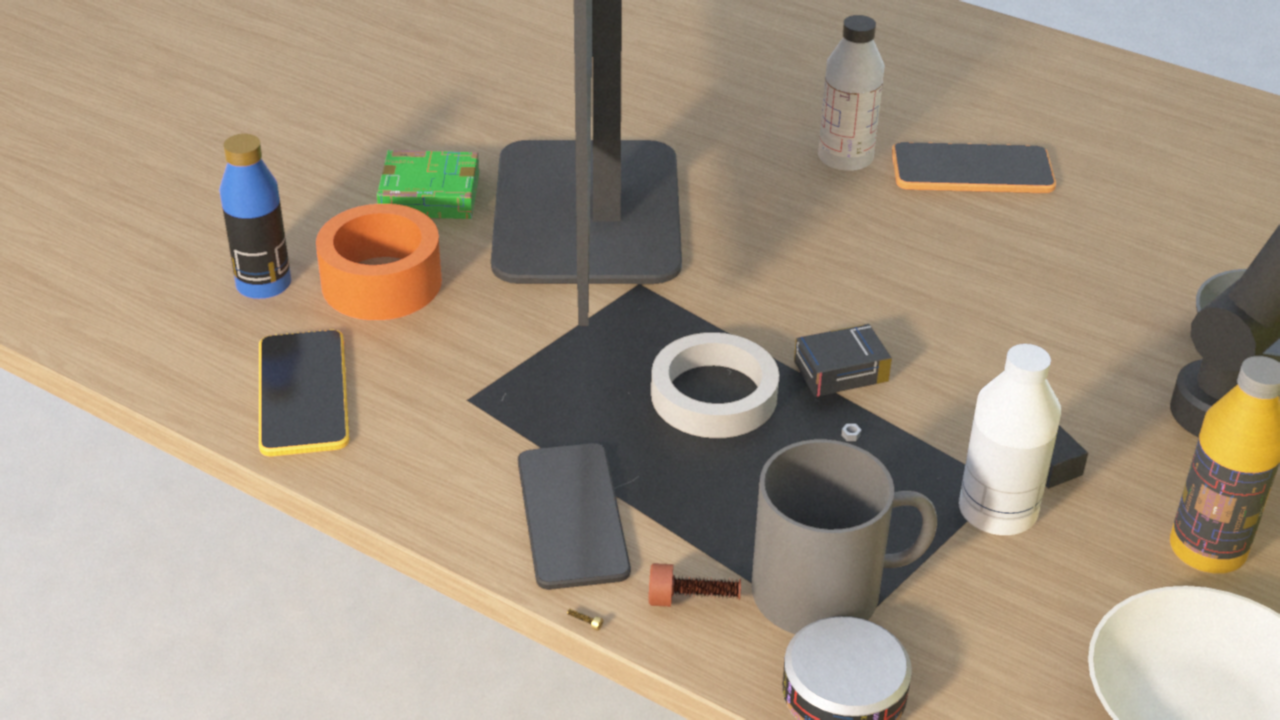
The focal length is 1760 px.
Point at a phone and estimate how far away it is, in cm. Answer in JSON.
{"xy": [973, 167], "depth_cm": 168.1}
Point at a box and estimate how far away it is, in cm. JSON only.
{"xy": [842, 359], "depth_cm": 143.1}
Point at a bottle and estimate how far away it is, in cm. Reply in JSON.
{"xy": [253, 220], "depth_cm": 147.3}
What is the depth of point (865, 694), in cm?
115.6
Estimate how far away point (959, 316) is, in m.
1.519
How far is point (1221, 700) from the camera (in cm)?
119.6
